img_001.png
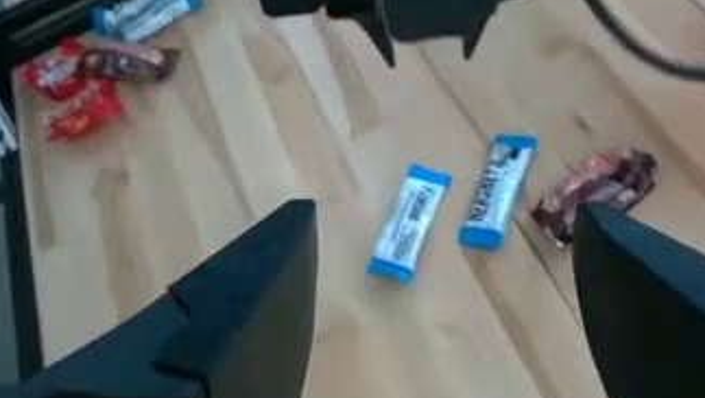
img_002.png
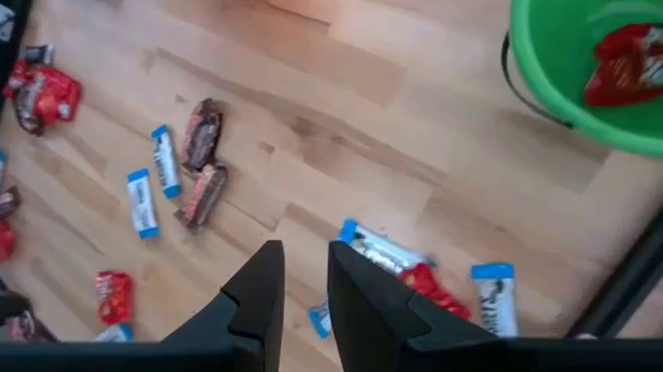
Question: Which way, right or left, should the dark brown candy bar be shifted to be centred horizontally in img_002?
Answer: Right

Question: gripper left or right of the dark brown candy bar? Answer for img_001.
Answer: Left

